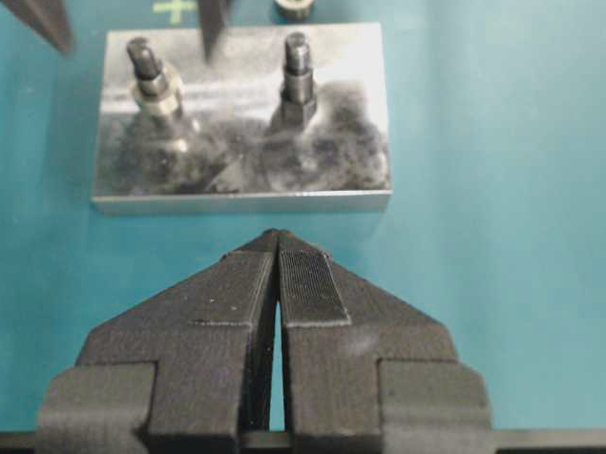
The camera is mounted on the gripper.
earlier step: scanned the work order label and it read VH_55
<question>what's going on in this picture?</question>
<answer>a dark two-fingered gripper is pointing toward a shiny metal block with two upright threaded posts on a teal surface.</answer>
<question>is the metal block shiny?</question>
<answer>yes, it's shiny</answer>
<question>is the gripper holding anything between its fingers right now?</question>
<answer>no, there's nothing between the fingers.</answer>
<question>What's the as-the-crow-flies distance from the washer near (156, 90) to the spot at pixel (510, 415)? Answer in a sentence.</question>
<answer>A string stretched from the washer near (156, 90) to the spot at pixel (510, 415) would measure 22.2 cm.</answer>
<question>What depth would a depth sensor at the camera report for the washer near (156, 90)? Answer in a sentence.</question>
<answer>The picture puts the washer near (156, 90) at a depth of 28.6 cm.</answer>
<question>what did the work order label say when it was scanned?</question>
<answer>it said VH_55</answer>
<question>Say which is more distant from the camera: the spot at pixel (67, 145) or the spot at pixel (602, 402). Answer in a sentence.</question>
<answer>Of the spot at pixel (67, 145) and the spot at pixel (602, 402), the one sitting further away is the spot at pixel (67, 145).</answer>
